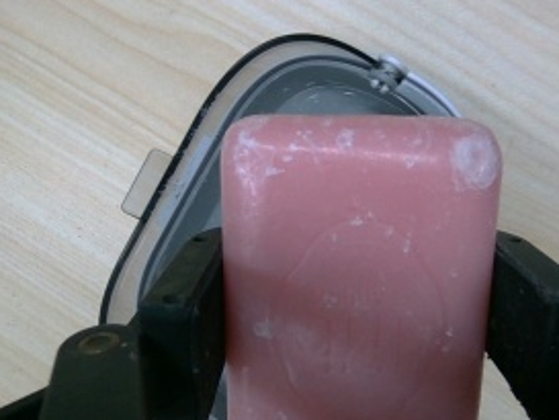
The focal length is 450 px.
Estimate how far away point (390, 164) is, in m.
0.075
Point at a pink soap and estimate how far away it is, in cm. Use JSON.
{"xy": [359, 195], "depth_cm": 7.7}
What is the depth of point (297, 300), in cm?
8.0
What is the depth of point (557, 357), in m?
0.071
